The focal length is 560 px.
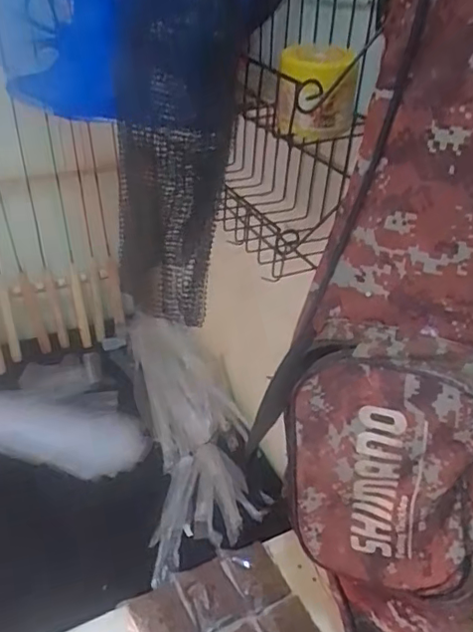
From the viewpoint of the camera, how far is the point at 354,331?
1.345ft

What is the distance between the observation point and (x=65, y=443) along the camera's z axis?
0.908m

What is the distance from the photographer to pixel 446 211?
0.338 m

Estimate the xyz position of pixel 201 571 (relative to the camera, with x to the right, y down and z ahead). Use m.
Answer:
(-0.047, 0.341, 0.742)

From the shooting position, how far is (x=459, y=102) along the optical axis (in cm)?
31.7

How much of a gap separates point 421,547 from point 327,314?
19.9 centimetres

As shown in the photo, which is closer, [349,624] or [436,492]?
[436,492]

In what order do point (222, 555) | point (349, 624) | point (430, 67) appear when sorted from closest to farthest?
point (430, 67) < point (349, 624) < point (222, 555)

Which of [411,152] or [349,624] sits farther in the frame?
[349,624]

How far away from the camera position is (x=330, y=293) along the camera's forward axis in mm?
420

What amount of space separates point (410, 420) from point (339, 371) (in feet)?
0.192

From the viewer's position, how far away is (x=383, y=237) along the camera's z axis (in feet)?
1.229

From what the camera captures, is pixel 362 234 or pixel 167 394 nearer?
pixel 362 234

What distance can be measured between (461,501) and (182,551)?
1.550 feet

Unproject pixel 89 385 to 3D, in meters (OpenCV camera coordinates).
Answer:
(-0.265, 0.126, 1.010)

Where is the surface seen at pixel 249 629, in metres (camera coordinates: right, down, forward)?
(0.017, 0.387, 0.685)

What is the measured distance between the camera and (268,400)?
1.560 ft

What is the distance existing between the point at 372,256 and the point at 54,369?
80.6 cm

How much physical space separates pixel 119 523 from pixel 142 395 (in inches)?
8.64

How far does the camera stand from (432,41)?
318mm

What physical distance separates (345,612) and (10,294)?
0.767 metres

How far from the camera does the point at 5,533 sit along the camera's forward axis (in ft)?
2.915

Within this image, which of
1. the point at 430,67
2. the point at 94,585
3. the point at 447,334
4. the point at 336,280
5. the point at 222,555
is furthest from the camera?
the point at 94,585
